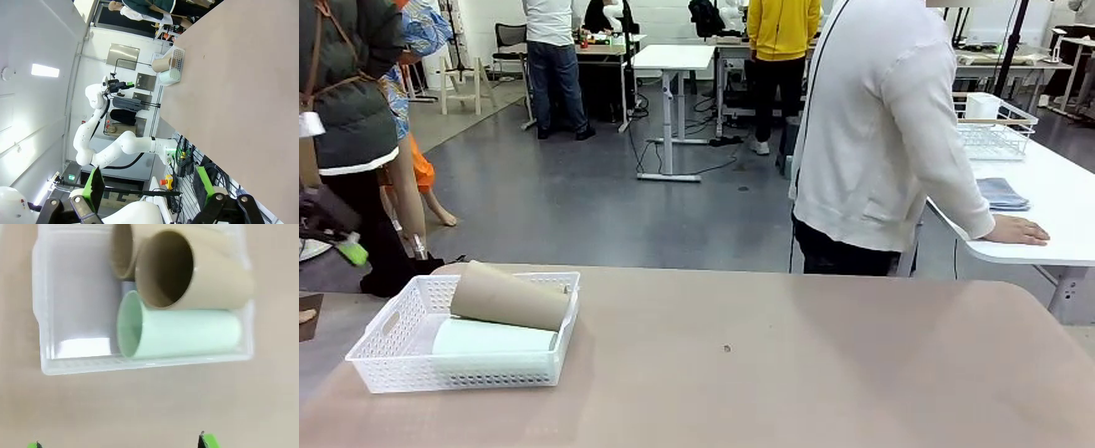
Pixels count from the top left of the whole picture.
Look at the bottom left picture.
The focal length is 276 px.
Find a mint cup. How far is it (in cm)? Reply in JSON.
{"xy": [181, 332], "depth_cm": 31.4}
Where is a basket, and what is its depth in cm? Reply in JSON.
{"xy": [74, 290], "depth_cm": 36.8}
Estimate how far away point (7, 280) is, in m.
0.347
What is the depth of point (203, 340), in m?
0.328
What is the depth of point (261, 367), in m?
0.445
